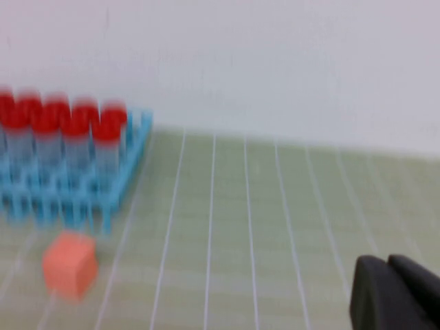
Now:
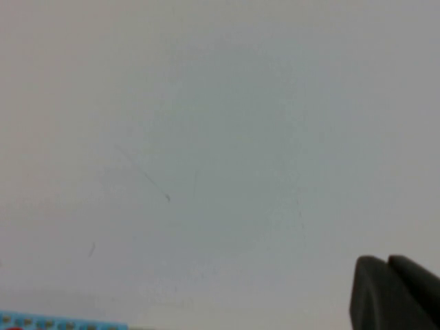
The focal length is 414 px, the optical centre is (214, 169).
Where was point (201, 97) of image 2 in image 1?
out of view
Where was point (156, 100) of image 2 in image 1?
out of view
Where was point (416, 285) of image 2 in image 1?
on the gripper
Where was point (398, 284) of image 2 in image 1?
on the gripper
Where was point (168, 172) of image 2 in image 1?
out of view
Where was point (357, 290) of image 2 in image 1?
on the gripper
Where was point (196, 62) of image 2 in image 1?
out of view
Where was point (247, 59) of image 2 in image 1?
out of view
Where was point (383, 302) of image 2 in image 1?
on the gripper
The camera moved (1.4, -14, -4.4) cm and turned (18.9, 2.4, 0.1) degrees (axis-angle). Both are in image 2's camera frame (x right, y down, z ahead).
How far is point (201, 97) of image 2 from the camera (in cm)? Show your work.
In image 1: out of view, so can't triangulate
Depth by eye ≈ 46.9 cm
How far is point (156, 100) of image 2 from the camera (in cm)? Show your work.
In image 1: out of view, so can't triangulate
Depth by eye ≈ 47.3 cm
